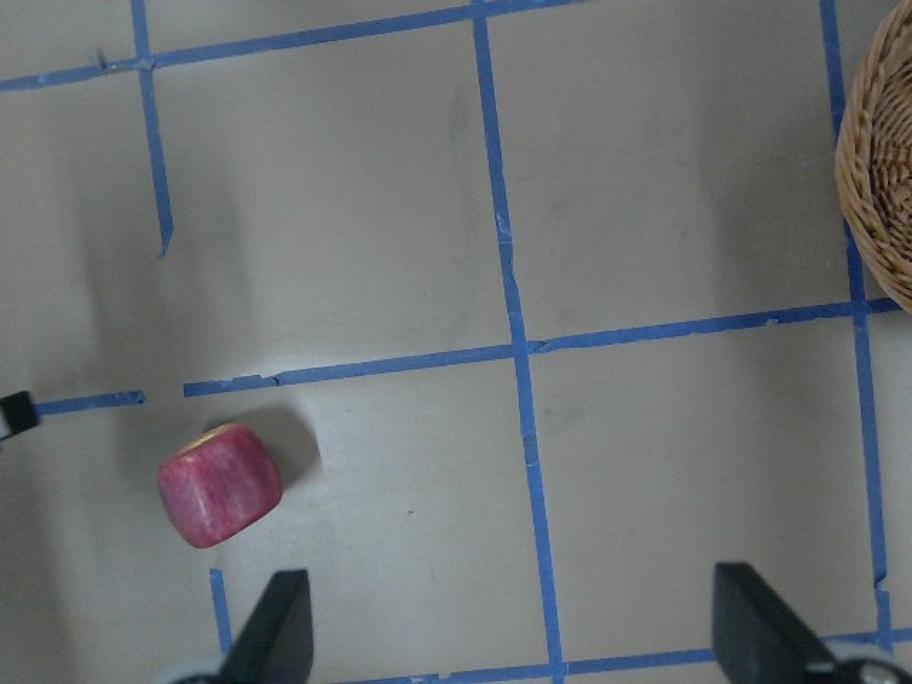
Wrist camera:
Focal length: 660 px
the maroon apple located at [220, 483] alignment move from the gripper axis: 0.169 metres to the left and 0.065 metres down
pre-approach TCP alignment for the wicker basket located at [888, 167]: 0.275 metres to the right and 0.143 metres up
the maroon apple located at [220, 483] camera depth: 0.434 metres
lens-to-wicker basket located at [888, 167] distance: 0.443 metres
